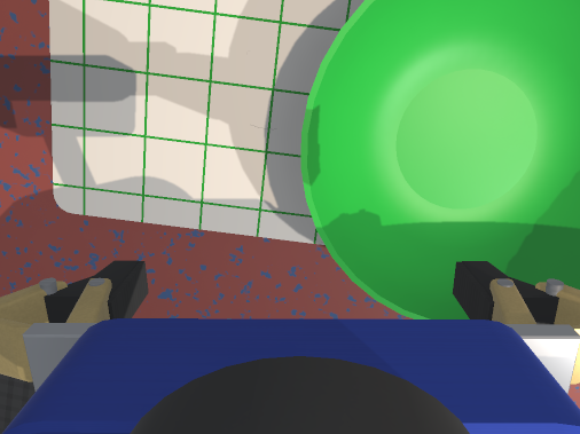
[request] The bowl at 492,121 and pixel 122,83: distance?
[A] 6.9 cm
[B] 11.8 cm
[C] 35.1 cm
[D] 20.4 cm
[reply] D
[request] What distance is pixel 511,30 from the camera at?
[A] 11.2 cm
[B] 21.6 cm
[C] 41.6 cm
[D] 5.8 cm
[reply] B
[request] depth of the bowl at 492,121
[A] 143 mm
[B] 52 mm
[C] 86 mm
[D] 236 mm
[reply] D
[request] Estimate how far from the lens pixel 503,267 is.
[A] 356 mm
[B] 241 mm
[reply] B
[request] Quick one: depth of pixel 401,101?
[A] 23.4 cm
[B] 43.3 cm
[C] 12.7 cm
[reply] A
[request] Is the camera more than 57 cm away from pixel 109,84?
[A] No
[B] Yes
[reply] A
